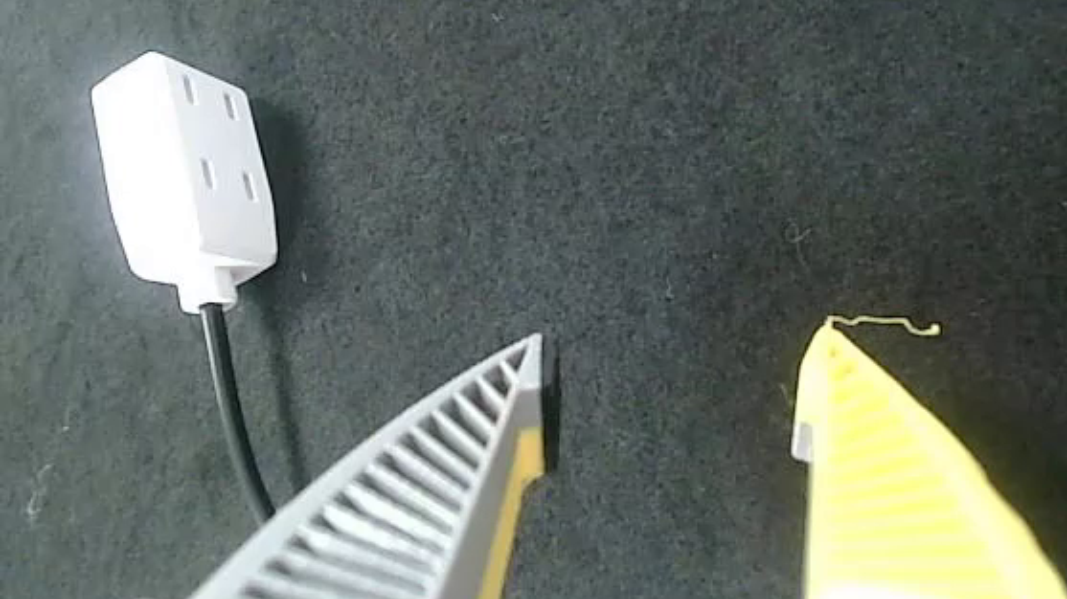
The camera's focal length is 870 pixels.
- the socket block overall length: 2.2 in
- the socket block depth value: 7.4 in
